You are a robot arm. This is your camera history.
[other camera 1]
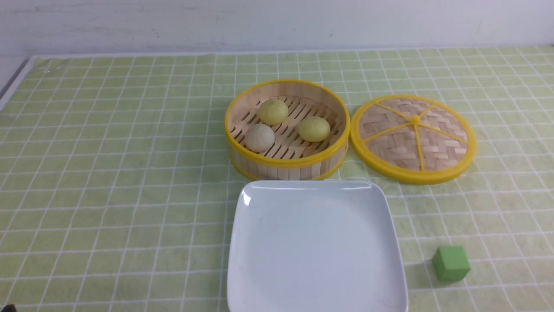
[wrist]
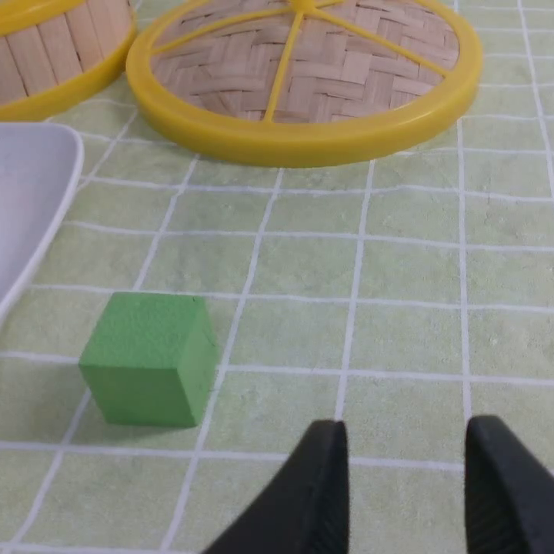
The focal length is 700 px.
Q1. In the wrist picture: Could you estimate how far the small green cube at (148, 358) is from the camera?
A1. roughly 23.8 centimetres

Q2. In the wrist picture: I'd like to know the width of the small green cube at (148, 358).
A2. roughly 5.2 centimetres

